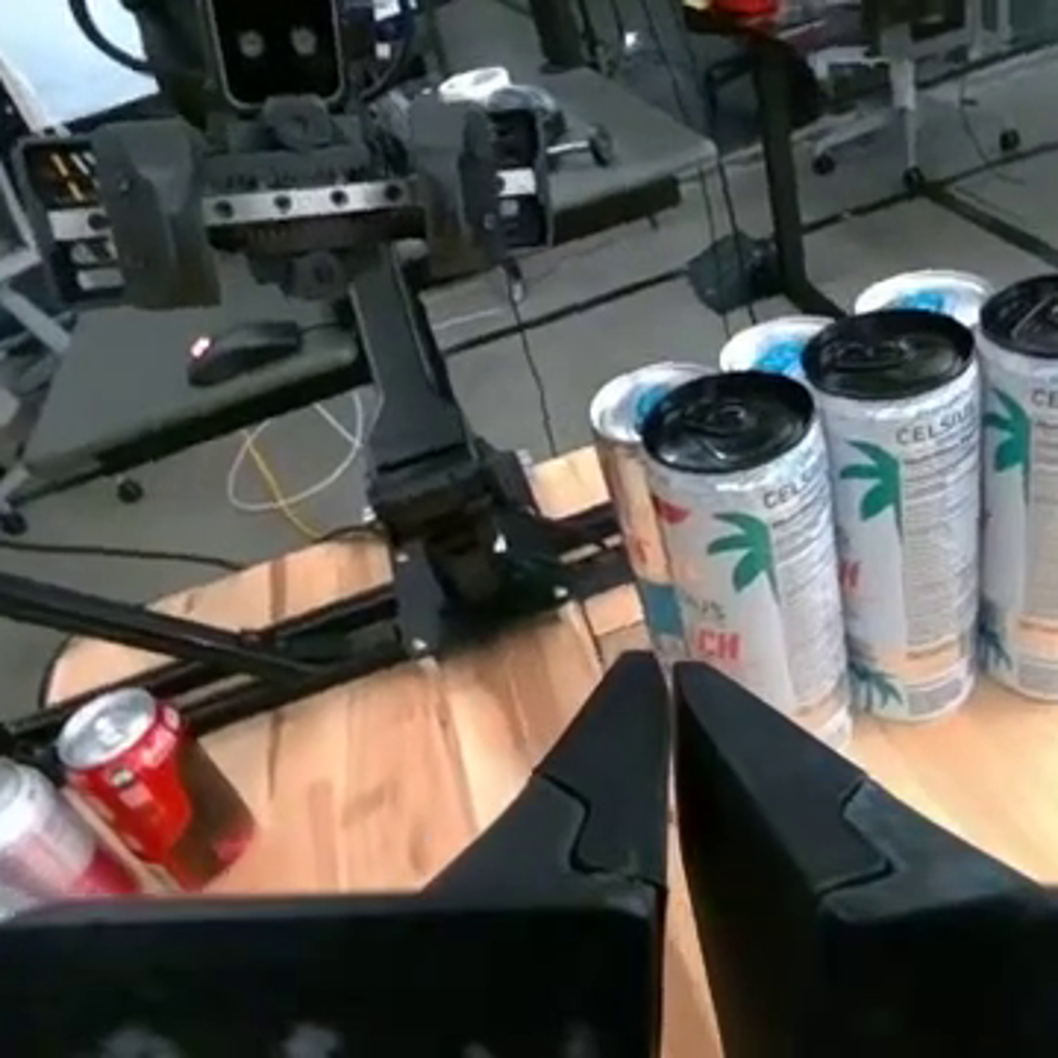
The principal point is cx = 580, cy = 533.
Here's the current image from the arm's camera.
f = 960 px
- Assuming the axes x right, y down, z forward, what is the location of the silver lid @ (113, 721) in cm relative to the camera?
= (-27.0, 10.7, 53.0)
